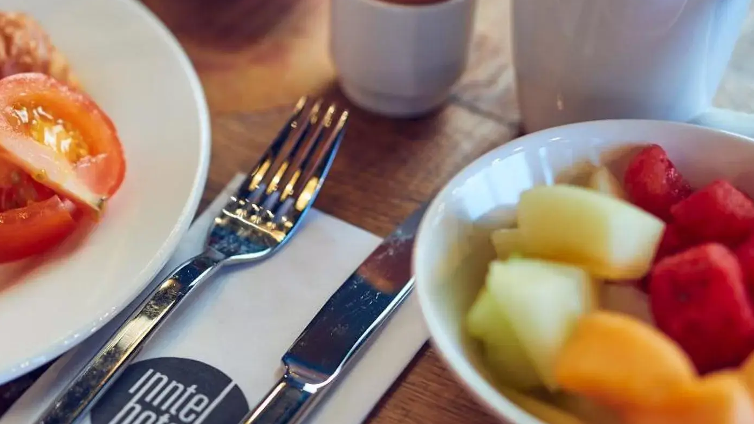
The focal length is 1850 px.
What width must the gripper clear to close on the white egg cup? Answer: 4.8 cm
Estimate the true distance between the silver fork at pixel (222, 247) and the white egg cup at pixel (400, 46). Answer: 9.9 cm
